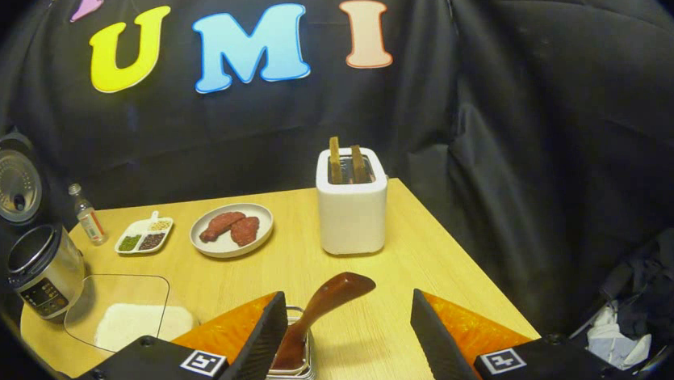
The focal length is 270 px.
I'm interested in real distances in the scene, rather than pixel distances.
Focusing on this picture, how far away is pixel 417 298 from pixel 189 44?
0.86 metres

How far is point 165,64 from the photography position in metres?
0.56

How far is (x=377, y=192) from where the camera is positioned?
1.338ft

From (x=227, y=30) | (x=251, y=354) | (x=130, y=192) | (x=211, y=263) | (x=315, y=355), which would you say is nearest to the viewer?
(x=251, y=354)

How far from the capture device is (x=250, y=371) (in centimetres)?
7.3

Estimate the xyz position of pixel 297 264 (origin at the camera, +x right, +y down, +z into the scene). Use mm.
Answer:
(-73, 154, 453)

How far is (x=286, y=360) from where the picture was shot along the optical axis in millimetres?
214

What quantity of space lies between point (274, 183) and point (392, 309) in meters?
0.58

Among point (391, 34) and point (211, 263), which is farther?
point (391, 34)

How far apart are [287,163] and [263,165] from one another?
76 millimetres

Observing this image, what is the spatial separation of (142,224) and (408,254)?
2.248 feet

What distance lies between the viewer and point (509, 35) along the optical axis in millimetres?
536

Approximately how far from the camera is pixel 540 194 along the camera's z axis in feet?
1.97

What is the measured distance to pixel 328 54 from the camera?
2.306 ft

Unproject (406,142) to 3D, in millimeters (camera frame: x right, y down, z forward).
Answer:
(240, -186, 865)

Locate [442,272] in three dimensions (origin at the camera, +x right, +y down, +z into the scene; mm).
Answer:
(183, 162, 405)

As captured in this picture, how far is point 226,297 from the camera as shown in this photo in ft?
1.23

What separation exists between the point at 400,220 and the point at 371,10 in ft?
2.54

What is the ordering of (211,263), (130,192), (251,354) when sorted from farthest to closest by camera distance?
1. (130,192)
2. (211,263)
3. (251,354)

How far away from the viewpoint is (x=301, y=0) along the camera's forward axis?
604 millimetres

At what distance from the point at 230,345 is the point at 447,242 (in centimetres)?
47.8

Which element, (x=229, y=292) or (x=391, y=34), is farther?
(x=391, y=34)

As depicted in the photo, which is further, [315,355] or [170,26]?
[170,26]
